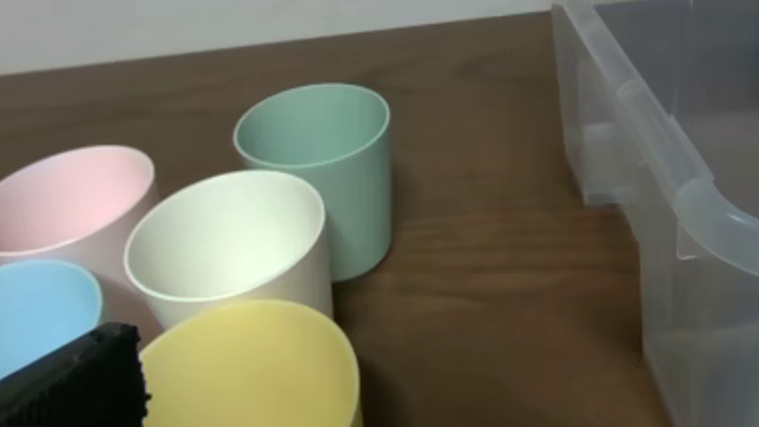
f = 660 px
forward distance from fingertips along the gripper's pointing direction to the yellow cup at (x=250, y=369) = 9 centimeters.
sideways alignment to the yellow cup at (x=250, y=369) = Left 7 centimeters.
